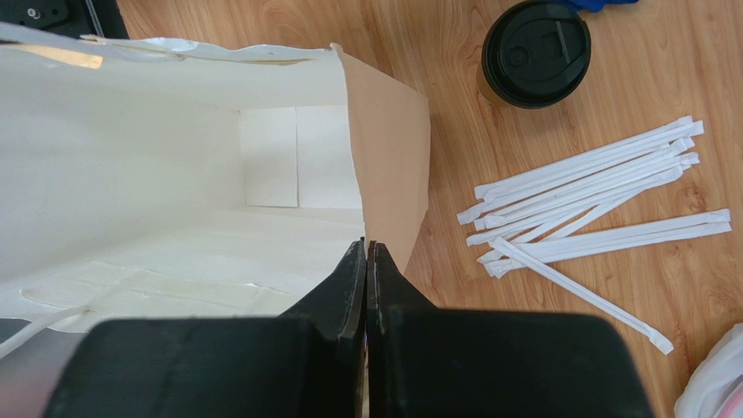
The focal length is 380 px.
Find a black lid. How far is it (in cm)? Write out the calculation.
Position in the image: (537, 41)
Endpoints: (482, 54), (590, 54)
Size in pixels = 590 − 482 = 108 px
Real size ≈ 8.4 cm
Distance = focal length × real size / size in pixels = 380 × 8.4 / 108 = 29.6 cm
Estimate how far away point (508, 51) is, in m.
0.308
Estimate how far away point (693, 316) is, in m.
0.426
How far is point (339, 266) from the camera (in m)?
0.115
